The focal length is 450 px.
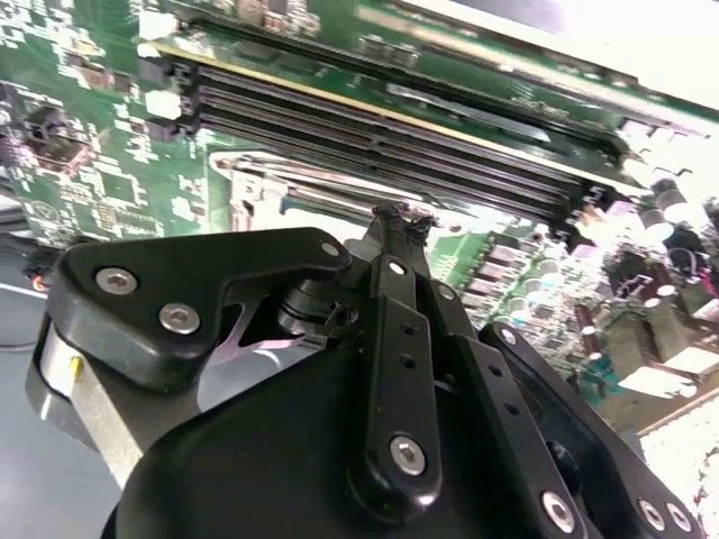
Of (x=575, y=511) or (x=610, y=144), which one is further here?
(x=610, y=144)

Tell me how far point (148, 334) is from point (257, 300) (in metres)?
0.033

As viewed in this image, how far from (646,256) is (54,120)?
0.233 meters

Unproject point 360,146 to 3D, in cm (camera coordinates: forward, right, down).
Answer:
(15.7, 0.1, -4.2)

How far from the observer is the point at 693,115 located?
0.411ft

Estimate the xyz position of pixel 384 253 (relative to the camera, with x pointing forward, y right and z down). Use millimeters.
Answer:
(136, 8, -4)

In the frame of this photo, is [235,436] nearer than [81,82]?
Yes

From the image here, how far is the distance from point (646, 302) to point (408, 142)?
0.384ft

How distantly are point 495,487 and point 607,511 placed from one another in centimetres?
2.8

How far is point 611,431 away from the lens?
3.75 inches

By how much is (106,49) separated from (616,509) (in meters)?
0.184

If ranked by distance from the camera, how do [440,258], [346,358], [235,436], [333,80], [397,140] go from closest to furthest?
1. [235,436]
2. [346,358]
3. [333,80]
4. [397,140]
5. [440,258]

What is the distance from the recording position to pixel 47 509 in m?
0.187

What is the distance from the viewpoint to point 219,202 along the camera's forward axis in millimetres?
186

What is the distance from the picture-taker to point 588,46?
0.201ft

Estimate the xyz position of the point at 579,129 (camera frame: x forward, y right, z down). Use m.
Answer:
(0.139, 0.069, -0.043)

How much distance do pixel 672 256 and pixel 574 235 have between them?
0.041 meters

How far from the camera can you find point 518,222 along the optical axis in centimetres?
17.2

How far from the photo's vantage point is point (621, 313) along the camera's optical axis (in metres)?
0.200

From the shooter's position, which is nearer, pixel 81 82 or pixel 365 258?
pixel 365 258

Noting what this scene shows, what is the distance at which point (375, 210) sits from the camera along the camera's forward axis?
164 mm

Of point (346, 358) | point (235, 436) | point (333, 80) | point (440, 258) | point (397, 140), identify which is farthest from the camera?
point (440, 258)

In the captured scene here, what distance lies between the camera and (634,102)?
127mm
